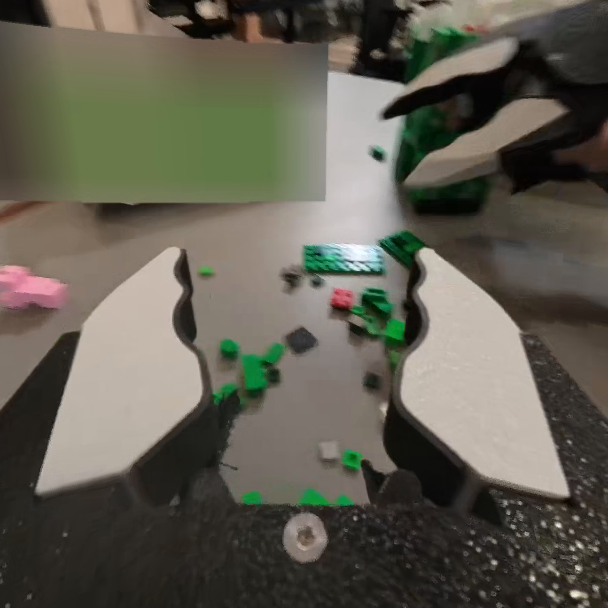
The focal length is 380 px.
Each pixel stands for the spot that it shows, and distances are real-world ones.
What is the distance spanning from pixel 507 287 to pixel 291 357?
0.177 metres

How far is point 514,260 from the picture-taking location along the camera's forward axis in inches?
12.36

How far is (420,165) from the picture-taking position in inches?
9.19

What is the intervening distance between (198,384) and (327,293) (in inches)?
8.22

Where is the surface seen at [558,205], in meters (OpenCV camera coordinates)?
(0.261, -0.103, 0.384)

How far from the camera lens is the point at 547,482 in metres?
0.063

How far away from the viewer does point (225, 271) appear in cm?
29.4

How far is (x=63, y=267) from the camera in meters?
0.293

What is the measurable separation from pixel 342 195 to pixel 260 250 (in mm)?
125

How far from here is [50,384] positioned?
0.076 metres

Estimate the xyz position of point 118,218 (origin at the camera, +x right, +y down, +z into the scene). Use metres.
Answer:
(-0.172, -0.081, 0.344)

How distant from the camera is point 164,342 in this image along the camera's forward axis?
86mm

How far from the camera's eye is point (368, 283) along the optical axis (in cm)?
28.9

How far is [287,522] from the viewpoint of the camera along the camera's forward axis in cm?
5.4

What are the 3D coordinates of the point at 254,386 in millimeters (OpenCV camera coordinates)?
(-27, 44, 214)
